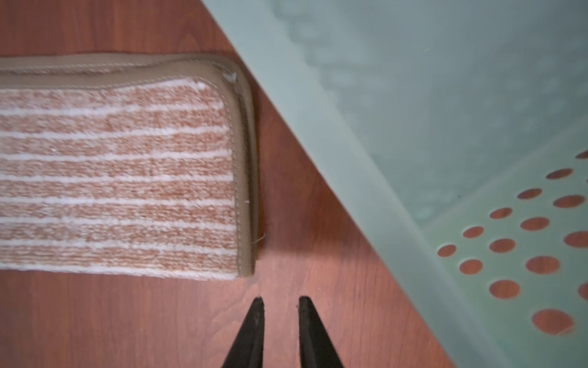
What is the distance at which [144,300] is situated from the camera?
14.9 cm

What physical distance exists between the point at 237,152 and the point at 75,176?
4.20 inches

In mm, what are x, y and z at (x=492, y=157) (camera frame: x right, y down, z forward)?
(113, -14, 130)

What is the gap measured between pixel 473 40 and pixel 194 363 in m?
0.253

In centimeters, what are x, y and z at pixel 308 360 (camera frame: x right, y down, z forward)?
(0.5, 5.8, 7.8)

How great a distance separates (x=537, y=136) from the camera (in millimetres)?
128

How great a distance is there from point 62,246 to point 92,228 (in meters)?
0.026

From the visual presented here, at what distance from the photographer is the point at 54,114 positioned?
0.138m

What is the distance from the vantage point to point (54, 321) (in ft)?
0.506

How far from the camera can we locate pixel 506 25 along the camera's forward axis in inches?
4.90

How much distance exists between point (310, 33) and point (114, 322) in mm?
219

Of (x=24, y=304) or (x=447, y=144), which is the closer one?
(x=447, y=144)

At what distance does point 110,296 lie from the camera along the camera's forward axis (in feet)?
0.490

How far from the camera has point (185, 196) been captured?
5.38 inches

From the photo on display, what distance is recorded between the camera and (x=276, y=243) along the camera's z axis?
14.2 cm

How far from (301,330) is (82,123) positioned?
17.0cm

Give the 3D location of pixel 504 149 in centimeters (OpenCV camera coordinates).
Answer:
(11.8, -1.8, 12.9)

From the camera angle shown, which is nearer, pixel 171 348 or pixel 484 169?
pixel 484 169

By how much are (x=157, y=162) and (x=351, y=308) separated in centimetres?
14.9

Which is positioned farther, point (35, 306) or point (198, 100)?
point (35, 306)

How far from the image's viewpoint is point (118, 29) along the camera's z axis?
0.136 metres
